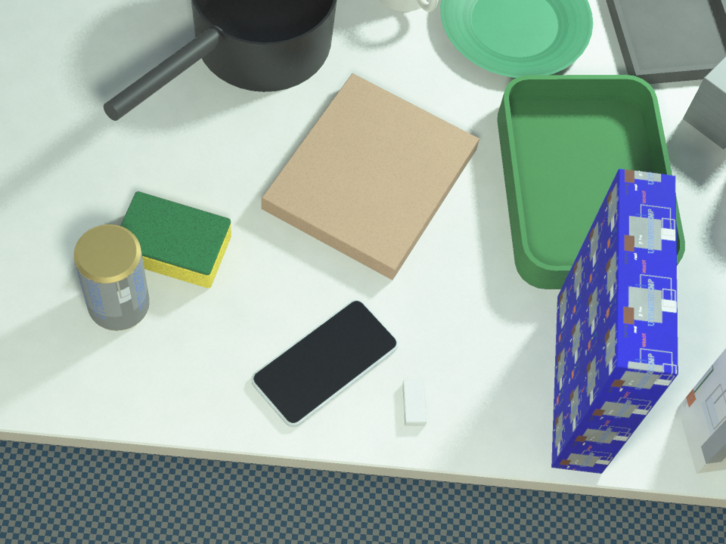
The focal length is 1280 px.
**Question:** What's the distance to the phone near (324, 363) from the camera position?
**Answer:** 135 centimetres

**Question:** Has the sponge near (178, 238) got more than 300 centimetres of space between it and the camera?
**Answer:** No

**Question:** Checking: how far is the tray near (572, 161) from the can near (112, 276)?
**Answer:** 56 centimetres

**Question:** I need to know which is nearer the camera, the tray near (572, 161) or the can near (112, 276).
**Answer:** The can

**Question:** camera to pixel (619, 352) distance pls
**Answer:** 109 centimetres

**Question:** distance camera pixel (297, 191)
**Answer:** 143 centimetres

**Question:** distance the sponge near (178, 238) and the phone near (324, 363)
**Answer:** 21 centimetres

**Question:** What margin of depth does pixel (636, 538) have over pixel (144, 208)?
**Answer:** 58 centimetres

